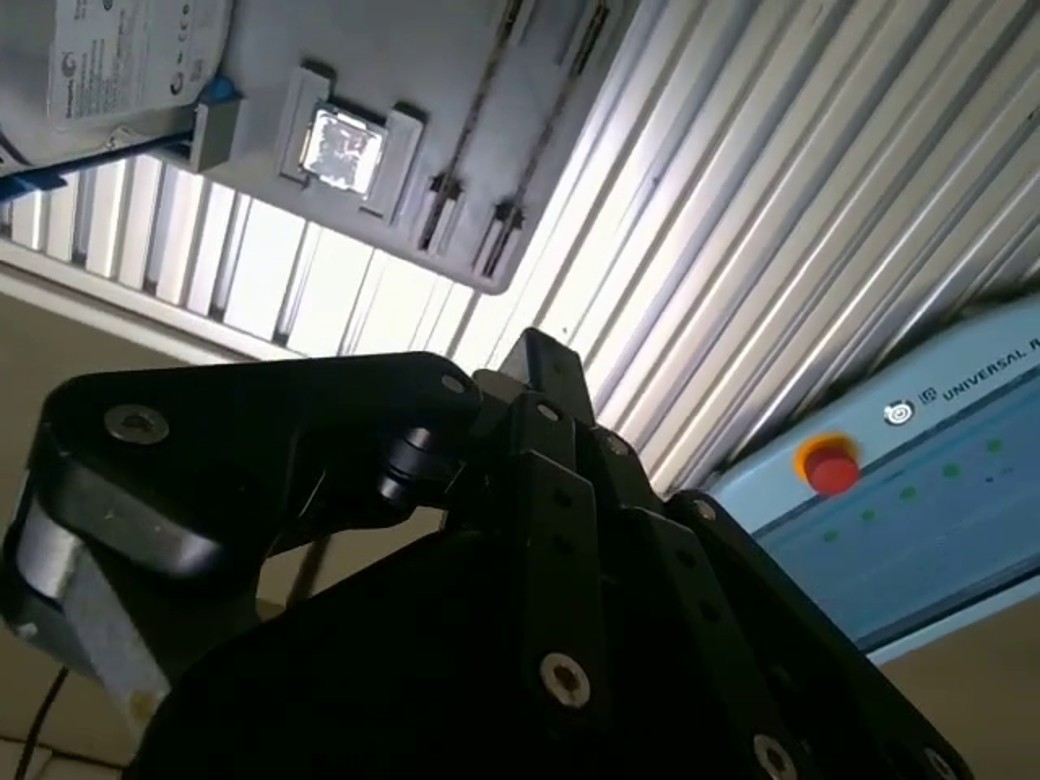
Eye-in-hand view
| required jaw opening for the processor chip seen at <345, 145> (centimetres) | 4 |
